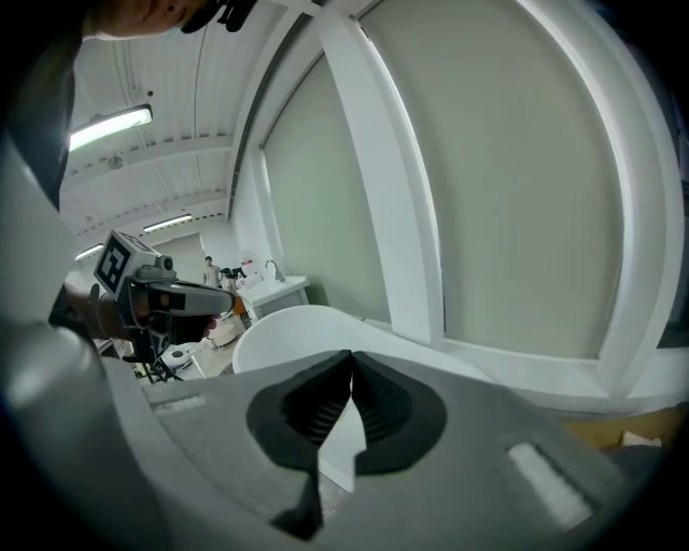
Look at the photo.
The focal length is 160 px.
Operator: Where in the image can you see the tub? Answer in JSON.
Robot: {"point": [290, 323]}
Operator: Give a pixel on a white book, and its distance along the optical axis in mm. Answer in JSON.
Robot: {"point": null, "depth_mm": null}
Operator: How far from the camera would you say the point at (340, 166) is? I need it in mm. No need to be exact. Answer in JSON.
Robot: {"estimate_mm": 953}
